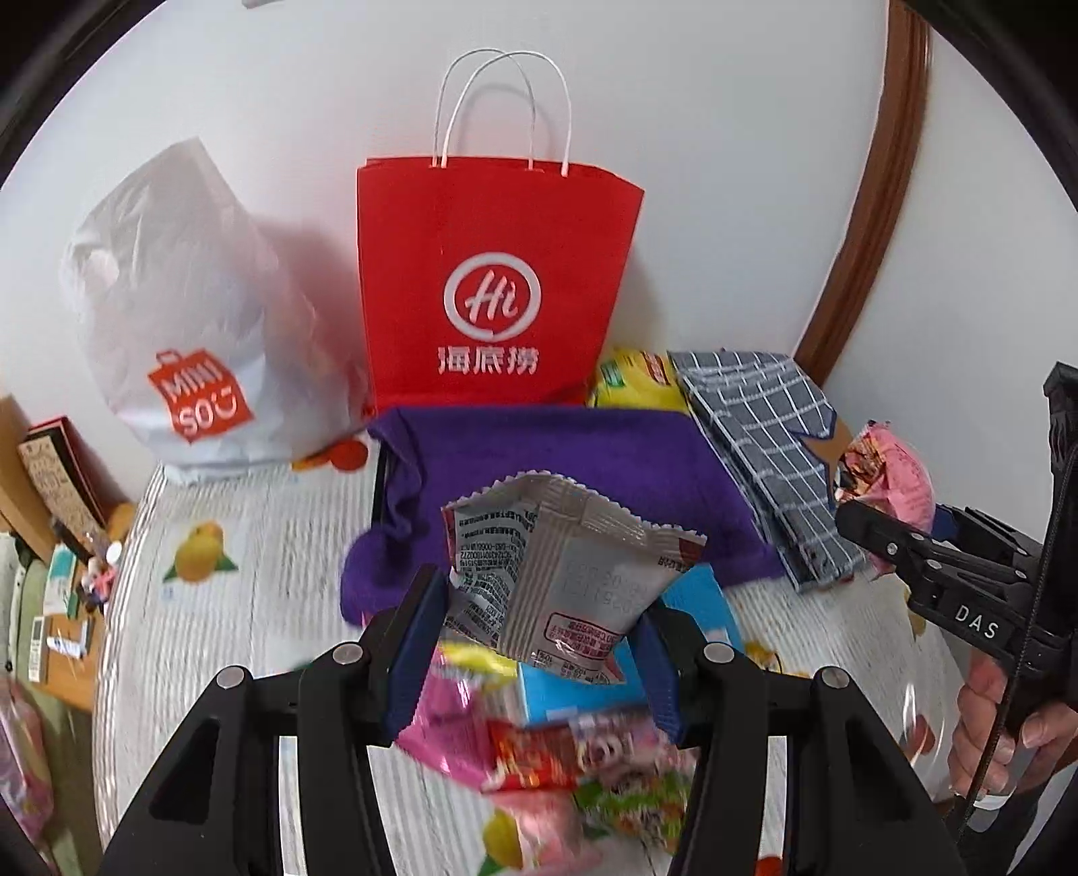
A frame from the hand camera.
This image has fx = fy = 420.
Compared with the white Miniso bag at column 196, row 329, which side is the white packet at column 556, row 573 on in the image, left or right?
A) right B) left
A)
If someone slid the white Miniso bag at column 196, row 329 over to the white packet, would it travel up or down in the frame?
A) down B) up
A)
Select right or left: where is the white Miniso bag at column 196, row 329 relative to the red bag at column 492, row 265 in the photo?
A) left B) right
A)
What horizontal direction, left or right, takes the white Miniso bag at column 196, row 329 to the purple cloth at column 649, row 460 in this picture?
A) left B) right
B)
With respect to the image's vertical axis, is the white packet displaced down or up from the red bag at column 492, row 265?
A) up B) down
B)
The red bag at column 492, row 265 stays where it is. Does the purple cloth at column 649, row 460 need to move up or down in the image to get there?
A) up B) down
A)
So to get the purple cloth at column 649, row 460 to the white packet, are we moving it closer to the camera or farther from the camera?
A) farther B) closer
B)
